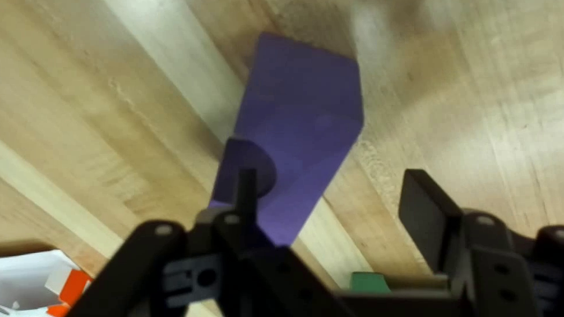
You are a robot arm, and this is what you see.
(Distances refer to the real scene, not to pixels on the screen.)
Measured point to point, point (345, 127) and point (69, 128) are 140 millimetres apart.
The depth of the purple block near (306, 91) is 131 millimetres.
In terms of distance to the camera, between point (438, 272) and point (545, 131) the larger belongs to point (545, 131).
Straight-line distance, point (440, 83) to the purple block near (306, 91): 61 millimetres.
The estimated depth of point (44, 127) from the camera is 200 millimetres.
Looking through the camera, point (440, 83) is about 162 millimetres away.
